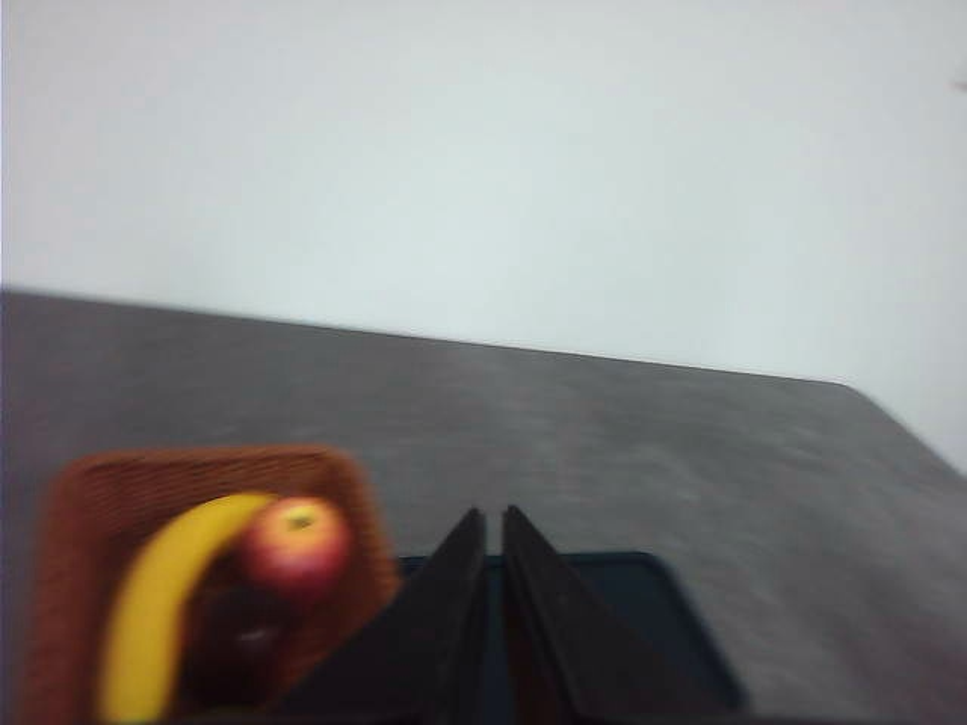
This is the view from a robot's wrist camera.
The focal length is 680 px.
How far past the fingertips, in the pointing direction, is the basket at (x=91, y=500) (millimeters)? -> About 274 mm.
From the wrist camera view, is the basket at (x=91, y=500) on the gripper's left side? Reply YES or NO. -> YES.
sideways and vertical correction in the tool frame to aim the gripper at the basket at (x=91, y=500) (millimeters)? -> 257 mm to the left / 164 mm down.
